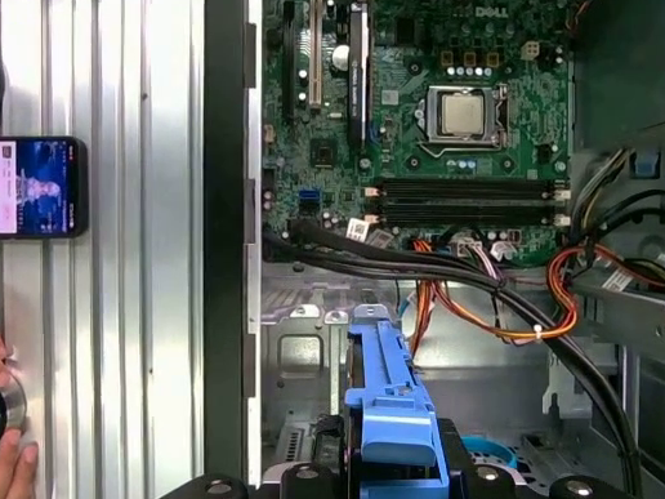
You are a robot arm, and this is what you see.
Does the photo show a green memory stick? no
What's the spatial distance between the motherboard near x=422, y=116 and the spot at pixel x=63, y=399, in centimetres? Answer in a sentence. I get 37 centimeters.
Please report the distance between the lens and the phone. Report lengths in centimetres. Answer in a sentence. Its depth is about 41 centimeters.
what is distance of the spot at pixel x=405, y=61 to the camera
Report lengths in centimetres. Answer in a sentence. That's 39 centimeters.
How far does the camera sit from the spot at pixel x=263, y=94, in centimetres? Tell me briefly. About 40 centimeters.
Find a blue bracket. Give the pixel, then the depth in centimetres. x=389, y=426, 13 centimeters
